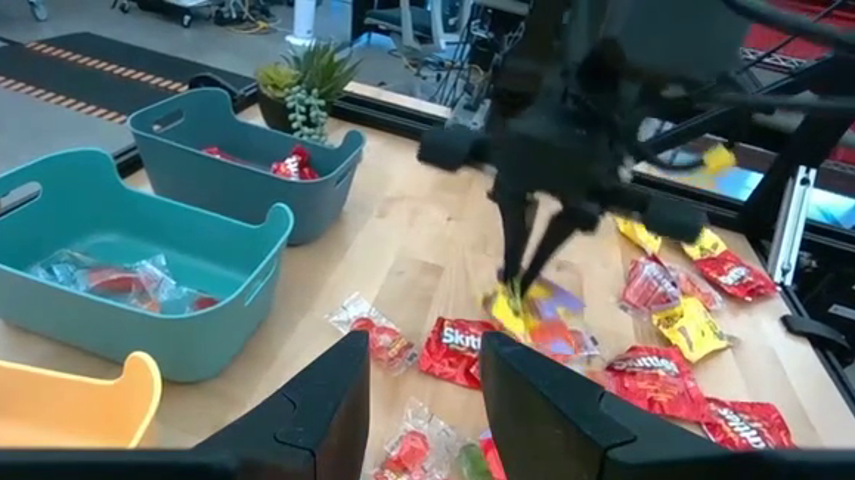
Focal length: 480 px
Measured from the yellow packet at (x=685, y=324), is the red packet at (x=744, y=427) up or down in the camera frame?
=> Down
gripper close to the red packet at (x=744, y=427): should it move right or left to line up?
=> Right
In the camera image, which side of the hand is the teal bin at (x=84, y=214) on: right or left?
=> Left
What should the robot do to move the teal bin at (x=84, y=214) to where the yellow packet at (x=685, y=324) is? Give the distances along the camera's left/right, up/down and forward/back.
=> Right 53.0 cm; down 9.6 cm; forward 4.6 cm
